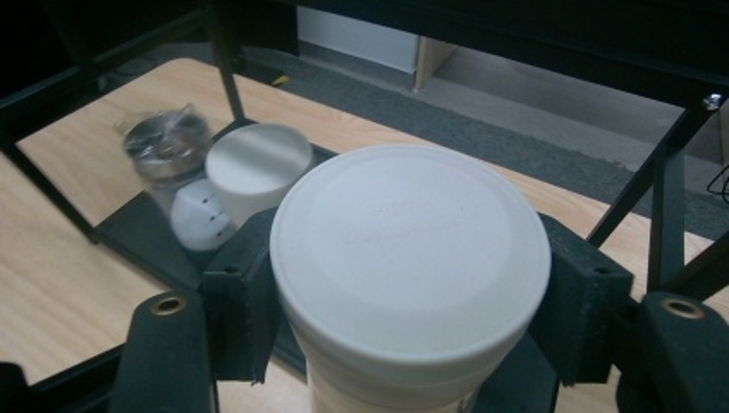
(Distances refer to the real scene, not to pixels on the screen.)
- Next, the distance between the point at (119, 154) and the point at (346, 49).
- 150.0 centimetres
- Check the photo: how much farther is the point at (119, 154) than the point at (152, 147)?
- 17.9 centimetres
- How far back from the lens is the point at (122, 203)?
- 39.3 centimetres
